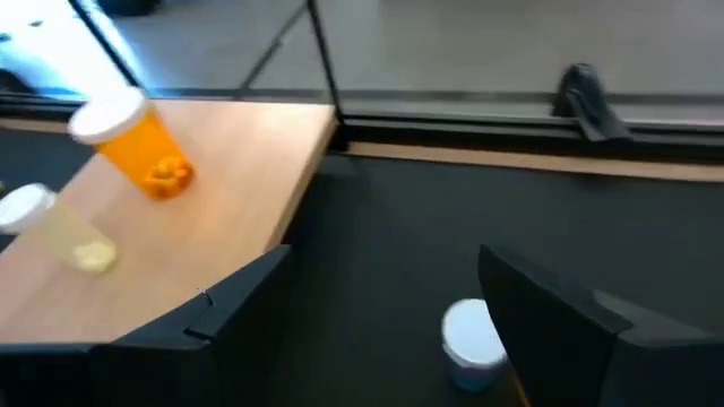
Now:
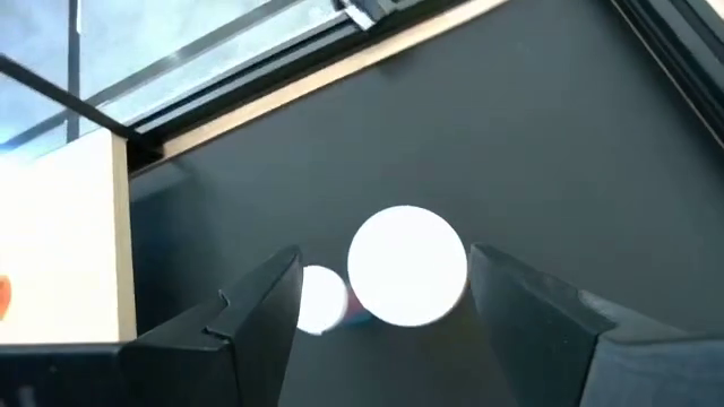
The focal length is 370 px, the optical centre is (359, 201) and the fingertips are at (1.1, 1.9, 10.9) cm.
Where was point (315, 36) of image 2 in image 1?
[539, 125]
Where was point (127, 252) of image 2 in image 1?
[294, 205]
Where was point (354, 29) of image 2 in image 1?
[578, 136]
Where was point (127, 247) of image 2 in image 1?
[296, 201]
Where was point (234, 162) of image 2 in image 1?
[407, 185]
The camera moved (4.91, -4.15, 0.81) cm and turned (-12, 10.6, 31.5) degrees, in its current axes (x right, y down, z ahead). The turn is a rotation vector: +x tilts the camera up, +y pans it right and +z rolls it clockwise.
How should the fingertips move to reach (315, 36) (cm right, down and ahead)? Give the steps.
Same point in image 1: (539, 125)
Lens distortion: small
With the camera's turn undone = (539, 125) rotated by (12, -10.6, -31.5) degrees = (388, -20)
Shift in x = 388 − 315 = 73 px
Pixels from centre = 388 − 359 = 29 px
Depth = (focal length × move right − pixels from centre × move ahead) ÷ shift = (370 × 4.91 − 29 × 0.81) ÷ 73 = (1816.7 − 23.49) ÷ 73 = 1793.21 ÷ 73 = 24.6 cm
Right of the camera = (x − centre x) × depth ÷ focal length = (315 − 359) × 24.6 ÷ 370 = -2.9 cm
Down from the camera = (y − centre y) × depth ÷ focal length = (36 − 201) × 24.6 ÷ 370 = -11.0 cm
Offset = (right, down, depth) − fingertips = (-2.9, -11.0, 24.6) − (1.1, 1.9, 10.9) = (-4.0, -12.9, 13.7) cm
Is that point where the fingertips would close? no
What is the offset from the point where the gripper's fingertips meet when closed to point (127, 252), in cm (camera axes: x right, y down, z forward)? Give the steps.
Same point in image 1: (294, 205)
Lens distortion: small
With the camera's turn undone = (294, 205) rotated by (12, -10.6, -31.5) degrees = (214, 184)
Shift in x = 214 − 127 = 87 px
Pixels from centre = 214 − 359 = -145 px
Depth = (focal length × move right − pixels from centre × move ahead) ÷ shift = (370 × 4.91 − (-145) × 0.81) ÷ 87 = (1816.7 − (-117.45)) ÷ 87 = 1934.15 ÷ 87 = 22.2 cm
Right of the camera ≈ -14.1 cm
Down from the camera ≈ 3.1 cm
Offset = (right, down, depth) − fingertips = (-14.1, 3.1, 22.2) − (1.1, 1.9, 10.9) = (-15.2, 1.2, 11.3) cm
Is that point where the fingertips would close? no
